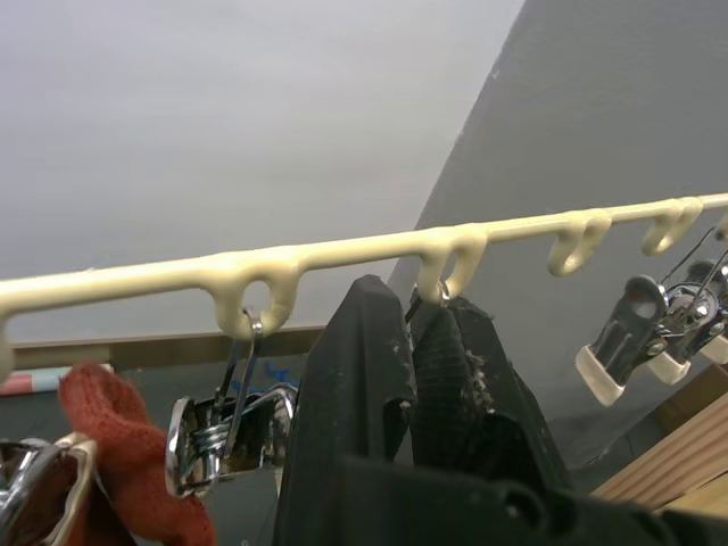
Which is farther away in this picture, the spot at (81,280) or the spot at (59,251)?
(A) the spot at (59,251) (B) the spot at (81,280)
A

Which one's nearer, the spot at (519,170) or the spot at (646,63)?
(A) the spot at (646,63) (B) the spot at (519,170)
A

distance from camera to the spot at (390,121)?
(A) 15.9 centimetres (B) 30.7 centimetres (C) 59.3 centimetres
C

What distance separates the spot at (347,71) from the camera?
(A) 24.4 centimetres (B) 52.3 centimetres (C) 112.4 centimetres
B

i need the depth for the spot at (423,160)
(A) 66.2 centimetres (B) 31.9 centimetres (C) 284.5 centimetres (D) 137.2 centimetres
A

